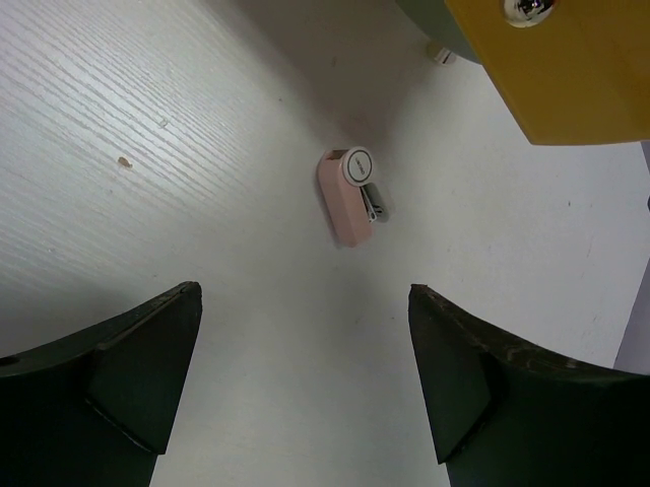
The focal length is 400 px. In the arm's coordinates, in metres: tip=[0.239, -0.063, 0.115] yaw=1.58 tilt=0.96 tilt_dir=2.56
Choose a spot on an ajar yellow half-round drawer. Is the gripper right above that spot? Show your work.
Ajar yellow half-round drawer: at (570, 75)
Spot straight below the gripper: (195, 257)
Gap right in the image ≈ 0.131 m
Gap up in the image ≈ 0.093 m
Image right, in the arm's axes = (cos(yaw), sin(yaw)) = (cos(1.58), sin(1.58)) = (-0.009, 1.000)
Image up, in the arm's axes = (-sin(yaw), cos(yaw)) = (-1.000, -0.009)
Move = gap right × image right + gap up × image up = 0.131 × (-0.009, 1.000) + 0.093 × (-1.000, -0.009) = (-0.094, 0.130) m
New position = tip + move = (0.239, -0.063) + (-0.094, 0.130) = (0.145, 0.067) m
Distance to move = √((-0.094)² + 0.130²) = 0.160 m
Lined up (within 0.02 m)? 0.160 ≥ 0.02, so no
